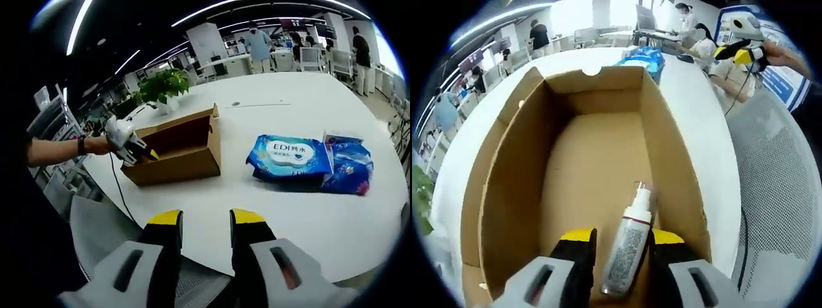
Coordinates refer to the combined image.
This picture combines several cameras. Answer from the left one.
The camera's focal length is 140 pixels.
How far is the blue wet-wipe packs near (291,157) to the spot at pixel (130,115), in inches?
70.8 inches

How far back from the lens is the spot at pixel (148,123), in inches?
34.2 inches

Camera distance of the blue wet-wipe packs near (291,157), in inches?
9.1 inches

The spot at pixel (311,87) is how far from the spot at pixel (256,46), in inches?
80.8 inches

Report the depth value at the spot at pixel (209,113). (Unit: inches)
20.6 inches

